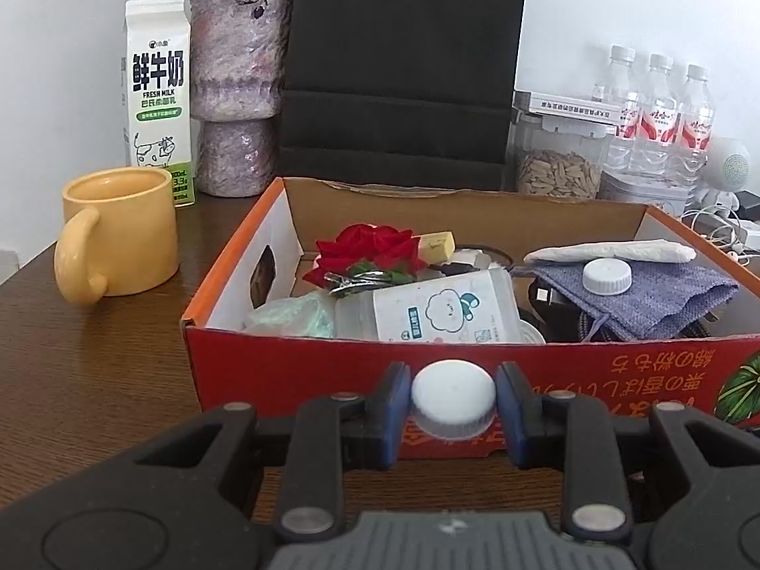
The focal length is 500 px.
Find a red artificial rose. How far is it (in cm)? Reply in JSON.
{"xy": [385, 247], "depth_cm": 23.6}
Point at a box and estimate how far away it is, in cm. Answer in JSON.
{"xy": [274, 265], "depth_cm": 32.1}
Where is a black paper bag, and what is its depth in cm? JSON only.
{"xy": [407, 19], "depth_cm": 49.4}
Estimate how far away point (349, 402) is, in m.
0.100
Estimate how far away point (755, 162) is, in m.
0.716
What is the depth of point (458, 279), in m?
0.230
